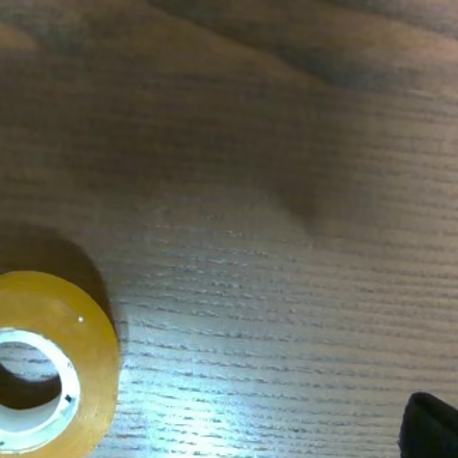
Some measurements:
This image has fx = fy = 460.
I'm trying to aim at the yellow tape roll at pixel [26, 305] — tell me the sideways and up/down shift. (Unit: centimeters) left: 3.8 cm, then up: 1.1 cm
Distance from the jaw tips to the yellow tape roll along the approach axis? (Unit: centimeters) 2.6 cm
